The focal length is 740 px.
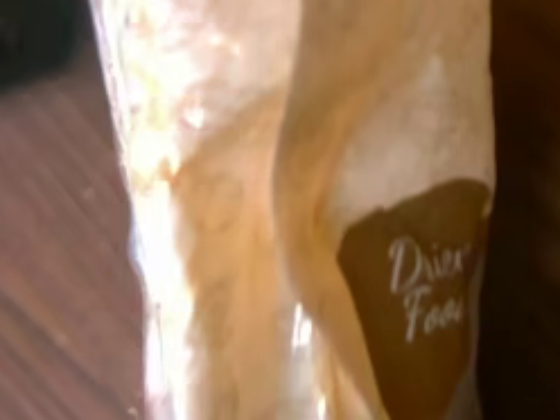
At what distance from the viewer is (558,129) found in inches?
4.17

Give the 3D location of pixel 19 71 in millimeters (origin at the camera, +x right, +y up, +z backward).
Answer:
(-46, 25, -137)

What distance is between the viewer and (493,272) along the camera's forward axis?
0.119 metres

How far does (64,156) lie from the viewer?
19.8 cm

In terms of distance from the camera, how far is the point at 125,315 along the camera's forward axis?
0.639 feet

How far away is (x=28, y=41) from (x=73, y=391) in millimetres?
120

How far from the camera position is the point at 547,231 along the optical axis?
11.1cm

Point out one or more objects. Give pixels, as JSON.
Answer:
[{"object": "pale tan pouch", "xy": [317, 258]}]

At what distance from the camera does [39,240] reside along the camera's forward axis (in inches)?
8.49

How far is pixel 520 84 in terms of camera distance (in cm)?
10.9

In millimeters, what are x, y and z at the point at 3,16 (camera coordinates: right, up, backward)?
(-46, 32, -129)

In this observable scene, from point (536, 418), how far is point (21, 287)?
162mm

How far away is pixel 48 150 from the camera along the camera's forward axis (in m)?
0.202
